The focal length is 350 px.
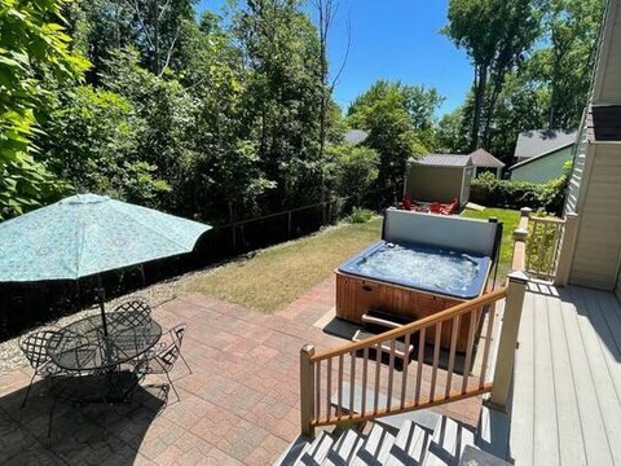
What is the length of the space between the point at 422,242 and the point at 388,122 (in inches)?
411

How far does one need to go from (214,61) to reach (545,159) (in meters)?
19.9

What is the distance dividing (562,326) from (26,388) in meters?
6.36

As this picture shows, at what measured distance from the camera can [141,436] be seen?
3.60 meters

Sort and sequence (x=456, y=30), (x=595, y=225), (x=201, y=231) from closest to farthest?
(x=201, y=231) → (x=595, y=225) → (x=456, y=30)

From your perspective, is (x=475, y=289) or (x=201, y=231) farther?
(x=475, y=289)

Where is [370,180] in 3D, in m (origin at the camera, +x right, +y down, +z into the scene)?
(2.67, -2.28, 15.06)

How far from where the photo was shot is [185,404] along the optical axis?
399cm

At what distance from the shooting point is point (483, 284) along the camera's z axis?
212 inches

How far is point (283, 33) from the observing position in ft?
33.6

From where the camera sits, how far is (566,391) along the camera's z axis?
9.85 ft

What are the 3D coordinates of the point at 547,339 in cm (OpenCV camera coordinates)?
(279, 125, 384)

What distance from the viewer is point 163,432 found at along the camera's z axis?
11.9 feet

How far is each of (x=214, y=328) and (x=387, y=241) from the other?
4.03 meters

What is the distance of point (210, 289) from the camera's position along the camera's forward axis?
7.13m

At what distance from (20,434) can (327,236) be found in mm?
8803

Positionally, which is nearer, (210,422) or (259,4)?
(210,422)

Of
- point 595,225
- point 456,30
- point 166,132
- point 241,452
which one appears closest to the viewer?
point 241,452

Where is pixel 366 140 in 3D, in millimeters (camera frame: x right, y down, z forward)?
(2820, -4522, 16977)

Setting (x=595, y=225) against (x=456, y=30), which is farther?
(x=456, y=30)

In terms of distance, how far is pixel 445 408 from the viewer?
3.64m

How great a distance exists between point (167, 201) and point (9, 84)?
4.55 m

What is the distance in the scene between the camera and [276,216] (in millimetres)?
11030
